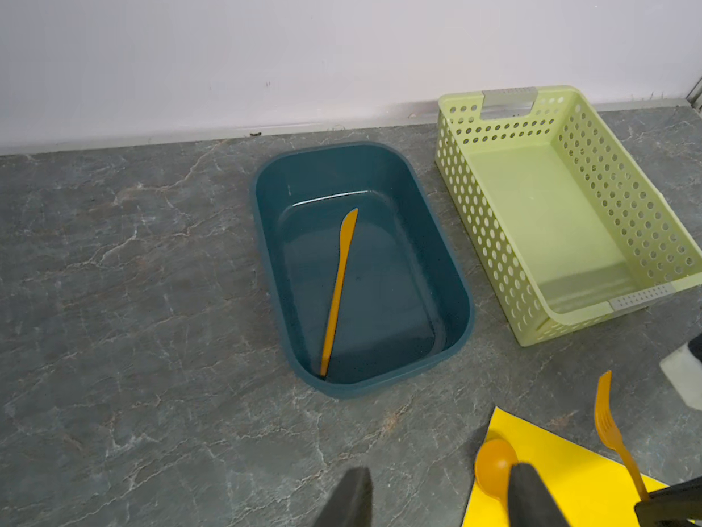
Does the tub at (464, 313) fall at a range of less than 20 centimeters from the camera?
no
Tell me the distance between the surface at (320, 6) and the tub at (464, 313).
around 361 millimeters
